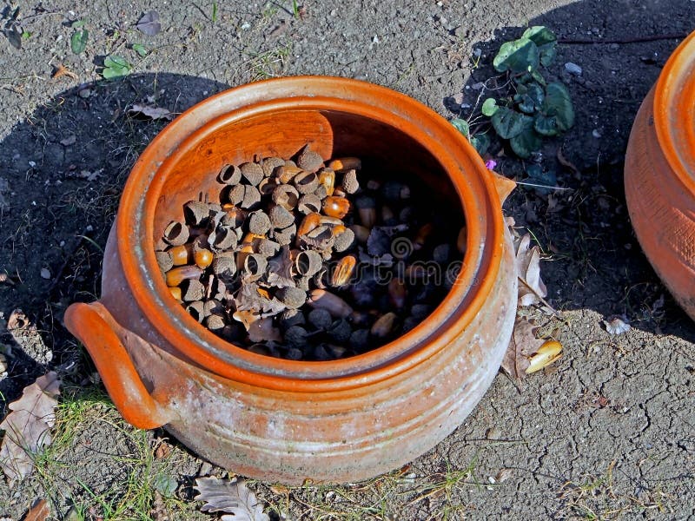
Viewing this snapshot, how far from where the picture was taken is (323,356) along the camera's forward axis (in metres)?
2.50

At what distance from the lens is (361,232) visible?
2.80m

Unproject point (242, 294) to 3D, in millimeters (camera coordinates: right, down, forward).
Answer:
(-367, 120, 2578)

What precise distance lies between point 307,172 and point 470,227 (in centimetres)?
82

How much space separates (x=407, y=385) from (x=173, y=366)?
0.67m

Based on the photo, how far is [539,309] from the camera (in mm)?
3031

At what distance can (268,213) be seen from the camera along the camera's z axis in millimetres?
2764

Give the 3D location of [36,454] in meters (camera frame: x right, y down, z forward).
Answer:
(-1.15, 0.72, 2.72)

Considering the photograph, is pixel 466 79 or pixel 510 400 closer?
pixel 510 400

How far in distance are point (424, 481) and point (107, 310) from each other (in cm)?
130

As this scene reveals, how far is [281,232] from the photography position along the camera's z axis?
2.74m

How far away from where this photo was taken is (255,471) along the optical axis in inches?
90.4

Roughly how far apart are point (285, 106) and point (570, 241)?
141 cm

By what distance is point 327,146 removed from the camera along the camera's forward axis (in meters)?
2.81

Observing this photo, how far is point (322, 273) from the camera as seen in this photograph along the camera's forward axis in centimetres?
268

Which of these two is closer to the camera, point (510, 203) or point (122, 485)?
point (122, 485)

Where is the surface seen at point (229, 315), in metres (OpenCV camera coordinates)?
(-0.41, 0.19, 2.59)

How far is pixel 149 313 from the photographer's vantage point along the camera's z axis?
2080mm

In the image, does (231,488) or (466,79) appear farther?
(466,79)

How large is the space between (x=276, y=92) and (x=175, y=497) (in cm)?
149

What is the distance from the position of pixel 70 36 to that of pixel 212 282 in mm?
1754
